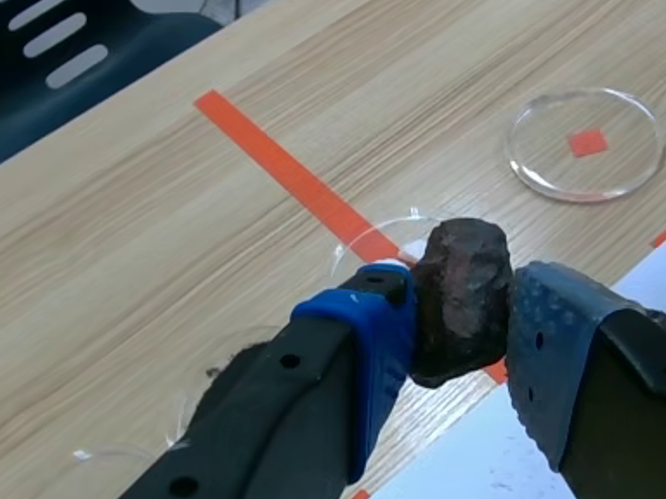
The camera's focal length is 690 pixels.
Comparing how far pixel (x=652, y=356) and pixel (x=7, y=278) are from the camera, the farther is pixel (x=7, y=278).
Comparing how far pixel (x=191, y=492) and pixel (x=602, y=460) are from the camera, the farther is pixel (x=602, y=460).
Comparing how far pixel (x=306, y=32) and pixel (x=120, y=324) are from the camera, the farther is pixel (x=306, y=32).
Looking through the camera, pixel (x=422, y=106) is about 0.436 meters away.
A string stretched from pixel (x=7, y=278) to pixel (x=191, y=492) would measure 0.391 meters.
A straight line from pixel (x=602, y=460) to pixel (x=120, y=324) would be 0.317 meters long.
